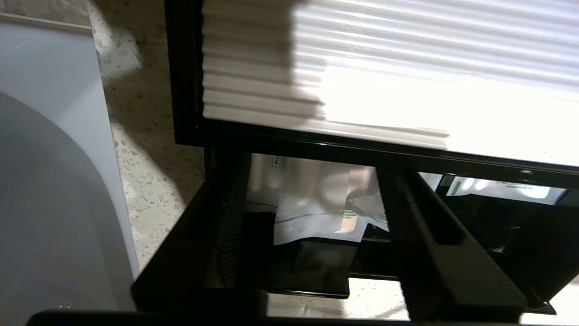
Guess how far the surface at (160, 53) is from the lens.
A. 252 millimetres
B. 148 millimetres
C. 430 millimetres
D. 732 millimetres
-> B
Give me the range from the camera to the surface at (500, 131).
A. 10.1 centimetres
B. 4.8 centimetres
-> A
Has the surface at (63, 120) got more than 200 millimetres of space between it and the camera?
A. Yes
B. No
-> A
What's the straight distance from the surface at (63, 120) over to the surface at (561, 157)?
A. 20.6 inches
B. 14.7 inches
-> A
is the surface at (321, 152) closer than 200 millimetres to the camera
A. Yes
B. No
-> A
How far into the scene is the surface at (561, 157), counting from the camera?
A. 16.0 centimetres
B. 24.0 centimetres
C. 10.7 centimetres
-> C
